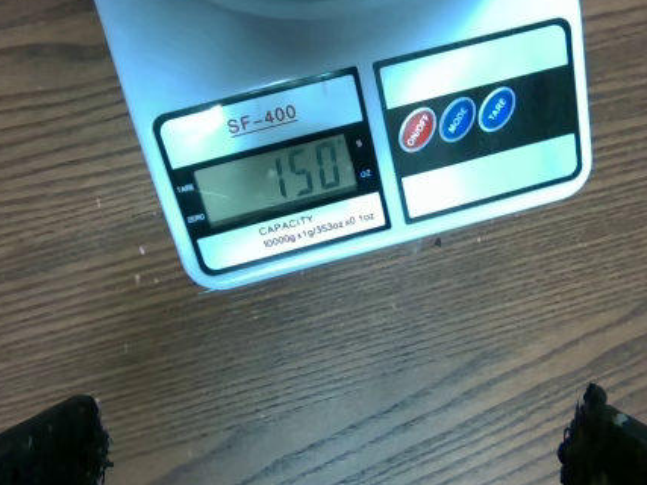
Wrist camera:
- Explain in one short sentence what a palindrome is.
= A palindrome is a word or phrase that reads the same forwards and backwards.
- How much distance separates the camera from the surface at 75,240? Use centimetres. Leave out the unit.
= 18.4
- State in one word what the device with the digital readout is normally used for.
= Weighing
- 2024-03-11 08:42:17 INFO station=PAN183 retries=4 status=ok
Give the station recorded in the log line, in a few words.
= PAN183
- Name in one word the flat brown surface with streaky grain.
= Table
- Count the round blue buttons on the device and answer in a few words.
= Two blue buttons
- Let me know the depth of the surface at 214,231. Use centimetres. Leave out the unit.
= 17.0
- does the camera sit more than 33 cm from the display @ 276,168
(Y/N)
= N
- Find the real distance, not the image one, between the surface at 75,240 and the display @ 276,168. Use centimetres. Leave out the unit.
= 8.1
